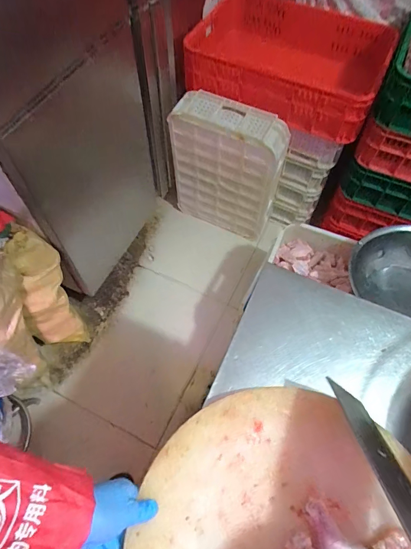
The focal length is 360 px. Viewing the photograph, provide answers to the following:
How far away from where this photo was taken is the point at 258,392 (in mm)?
532

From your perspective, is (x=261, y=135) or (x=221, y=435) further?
(x=261, y=135)

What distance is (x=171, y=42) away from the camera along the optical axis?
1315 mm

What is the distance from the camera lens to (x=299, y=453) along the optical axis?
1.622ft

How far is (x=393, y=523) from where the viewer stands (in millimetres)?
448

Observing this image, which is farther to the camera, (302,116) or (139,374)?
(139,374)

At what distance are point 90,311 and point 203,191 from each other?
669 mm

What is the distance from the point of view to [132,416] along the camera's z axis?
132.9 centimetres

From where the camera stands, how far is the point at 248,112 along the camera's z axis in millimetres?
1234

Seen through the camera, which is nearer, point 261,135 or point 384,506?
point 384,506

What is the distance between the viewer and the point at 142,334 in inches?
57.64

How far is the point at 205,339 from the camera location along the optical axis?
1445mm

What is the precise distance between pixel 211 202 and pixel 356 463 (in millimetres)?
1206

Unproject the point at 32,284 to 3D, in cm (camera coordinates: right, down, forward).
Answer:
(-49.0, 2.9, 102.7)

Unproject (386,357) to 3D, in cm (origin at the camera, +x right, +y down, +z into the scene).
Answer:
(29.1, 13.2, 58.4)

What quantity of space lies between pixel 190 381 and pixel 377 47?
141.1cm

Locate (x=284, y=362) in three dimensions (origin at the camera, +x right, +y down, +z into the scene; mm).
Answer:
(127, 141, 582)

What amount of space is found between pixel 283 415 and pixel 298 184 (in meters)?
1.132

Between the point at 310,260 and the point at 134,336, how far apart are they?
0.743 m

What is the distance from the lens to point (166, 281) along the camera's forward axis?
5.147ft

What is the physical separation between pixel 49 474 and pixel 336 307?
48.4 cm

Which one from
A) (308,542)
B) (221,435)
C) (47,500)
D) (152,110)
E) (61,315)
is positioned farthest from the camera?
(152,110)

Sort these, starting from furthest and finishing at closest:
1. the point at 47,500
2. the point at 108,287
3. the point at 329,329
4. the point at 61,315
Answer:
the point at 108,287 > the point at 61,315 > the point at 329,329 > the point at 47,500
